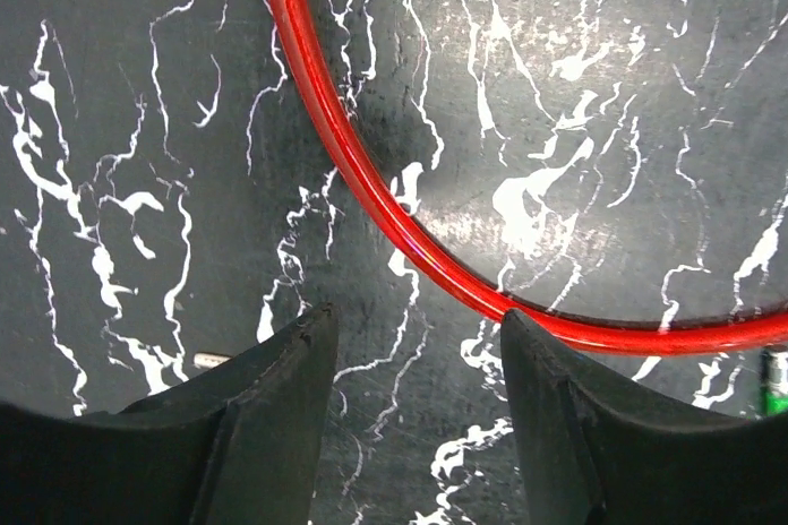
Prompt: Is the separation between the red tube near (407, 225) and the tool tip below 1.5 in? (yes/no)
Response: No

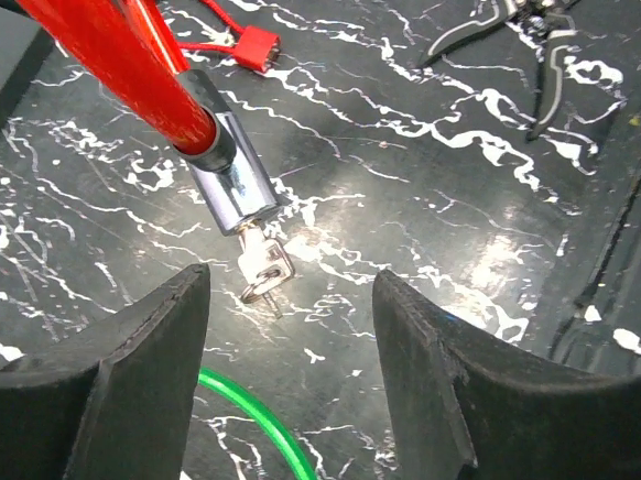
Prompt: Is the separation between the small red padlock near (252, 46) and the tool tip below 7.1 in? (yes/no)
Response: No

